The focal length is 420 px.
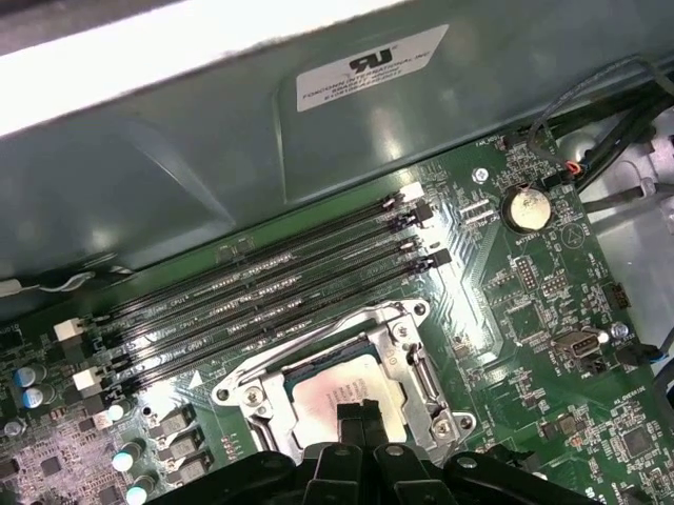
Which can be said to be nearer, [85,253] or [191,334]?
[85,253]

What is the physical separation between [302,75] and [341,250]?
11.9 cm

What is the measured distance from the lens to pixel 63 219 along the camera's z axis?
0.316ft

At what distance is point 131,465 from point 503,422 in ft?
0.531

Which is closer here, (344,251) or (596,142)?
(344,251)

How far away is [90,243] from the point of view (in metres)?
0.124

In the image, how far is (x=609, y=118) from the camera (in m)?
0.224

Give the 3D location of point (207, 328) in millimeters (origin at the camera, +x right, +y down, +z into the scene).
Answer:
(-55, 31, 180)

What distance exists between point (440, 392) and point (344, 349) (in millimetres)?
47

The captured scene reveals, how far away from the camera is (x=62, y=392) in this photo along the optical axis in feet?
0.567

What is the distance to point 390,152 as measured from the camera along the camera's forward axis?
0.160 meters

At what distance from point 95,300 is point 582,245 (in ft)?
0.737

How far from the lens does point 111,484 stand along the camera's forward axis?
17.3 centimetres

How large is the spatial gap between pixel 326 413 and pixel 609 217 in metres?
0.179

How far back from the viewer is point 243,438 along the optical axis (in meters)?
0.179

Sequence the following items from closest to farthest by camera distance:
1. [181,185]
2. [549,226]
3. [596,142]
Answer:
[181,185] < [549,226] < [596,142]

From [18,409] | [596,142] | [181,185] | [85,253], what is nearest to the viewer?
[181,185]

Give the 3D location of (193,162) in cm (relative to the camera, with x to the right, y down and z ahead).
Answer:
(-3.1, -2.0, 9.0)

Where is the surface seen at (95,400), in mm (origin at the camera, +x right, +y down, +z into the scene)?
(-91, 54, 157)

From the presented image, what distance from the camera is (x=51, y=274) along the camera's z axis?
0.142 metres

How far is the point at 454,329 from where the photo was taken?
0.192m

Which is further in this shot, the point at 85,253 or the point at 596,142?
the point at 596,142

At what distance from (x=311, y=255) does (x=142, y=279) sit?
73mm
